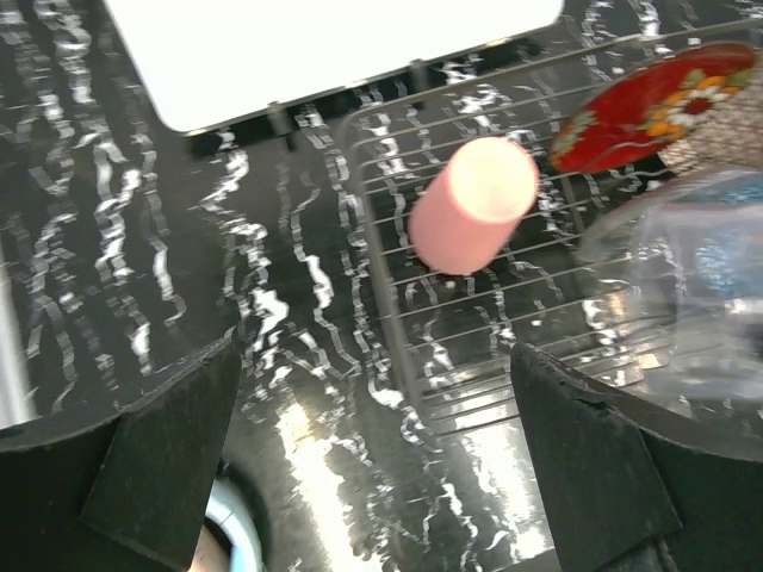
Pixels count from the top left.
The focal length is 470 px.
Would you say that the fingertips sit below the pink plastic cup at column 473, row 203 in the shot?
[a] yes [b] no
a

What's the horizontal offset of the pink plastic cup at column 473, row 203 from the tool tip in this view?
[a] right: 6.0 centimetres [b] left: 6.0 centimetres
a

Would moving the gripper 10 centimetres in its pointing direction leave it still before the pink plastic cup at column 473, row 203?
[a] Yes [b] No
a

